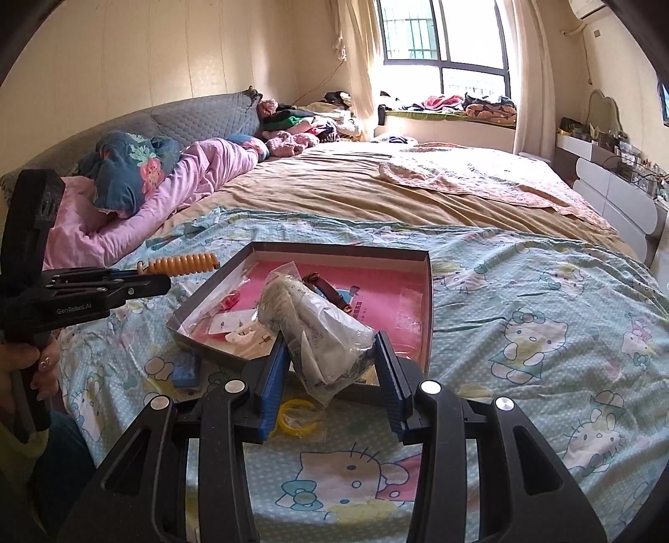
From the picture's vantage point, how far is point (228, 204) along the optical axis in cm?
79.0

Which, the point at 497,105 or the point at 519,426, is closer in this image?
the point at 519,426

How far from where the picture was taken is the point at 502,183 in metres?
0.695

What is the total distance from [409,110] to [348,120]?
2.614ft

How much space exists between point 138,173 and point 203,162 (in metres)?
0.416

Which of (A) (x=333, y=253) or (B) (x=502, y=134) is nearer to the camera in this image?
(A) (x=333, y=253)

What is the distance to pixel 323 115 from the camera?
2010 mm

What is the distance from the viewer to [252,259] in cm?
44.4

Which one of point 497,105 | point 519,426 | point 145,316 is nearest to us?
point 519,426

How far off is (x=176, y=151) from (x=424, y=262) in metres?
0.936

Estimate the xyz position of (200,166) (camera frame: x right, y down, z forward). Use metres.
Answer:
(-0.547, -0.453, 0.900)

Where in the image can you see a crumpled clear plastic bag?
(318,330)

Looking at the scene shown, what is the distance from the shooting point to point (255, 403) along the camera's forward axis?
0.069 metres

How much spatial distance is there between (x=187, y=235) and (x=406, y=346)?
0.623 m

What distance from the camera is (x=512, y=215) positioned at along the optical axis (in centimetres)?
49.0

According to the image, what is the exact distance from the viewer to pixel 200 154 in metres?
0.901

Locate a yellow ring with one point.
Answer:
[298, 416]

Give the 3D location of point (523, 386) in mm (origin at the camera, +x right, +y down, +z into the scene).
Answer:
(192, 113, 186)

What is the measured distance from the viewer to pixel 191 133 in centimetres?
138.6
